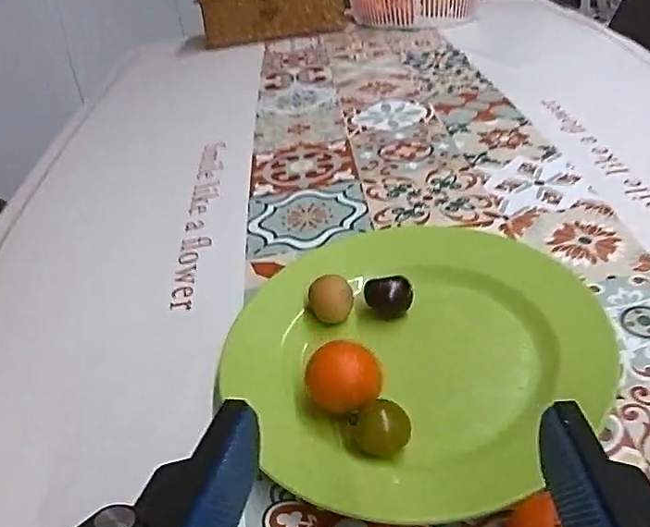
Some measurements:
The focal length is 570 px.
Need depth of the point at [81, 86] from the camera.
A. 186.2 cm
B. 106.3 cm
A
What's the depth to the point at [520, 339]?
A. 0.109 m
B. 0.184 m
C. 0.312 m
C
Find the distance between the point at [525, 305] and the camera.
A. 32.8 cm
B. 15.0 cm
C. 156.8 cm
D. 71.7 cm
A
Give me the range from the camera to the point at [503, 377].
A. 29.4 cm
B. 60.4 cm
A
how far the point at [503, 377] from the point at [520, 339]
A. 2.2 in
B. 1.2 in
B
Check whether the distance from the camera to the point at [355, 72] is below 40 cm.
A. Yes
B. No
B
